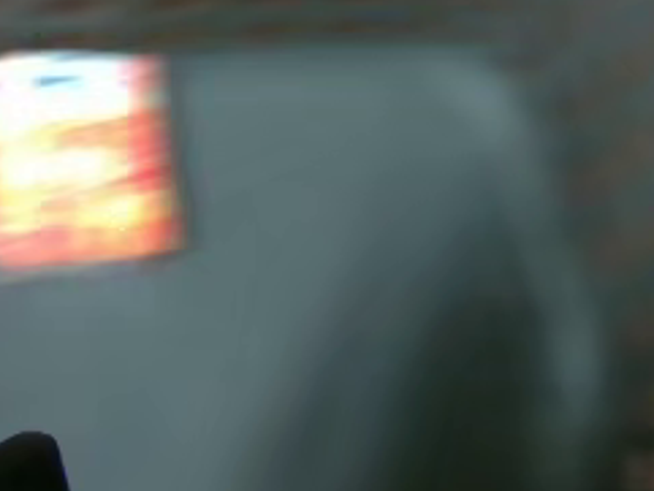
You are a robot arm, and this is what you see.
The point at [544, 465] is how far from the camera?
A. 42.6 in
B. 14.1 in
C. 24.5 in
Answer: B
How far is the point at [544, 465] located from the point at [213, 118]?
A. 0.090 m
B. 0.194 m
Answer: B
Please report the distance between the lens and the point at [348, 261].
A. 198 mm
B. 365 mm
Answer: B
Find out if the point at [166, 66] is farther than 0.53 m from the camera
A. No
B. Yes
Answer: A
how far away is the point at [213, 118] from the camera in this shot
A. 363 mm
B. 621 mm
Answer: A
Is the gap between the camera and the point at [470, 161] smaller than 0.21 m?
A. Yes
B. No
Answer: B
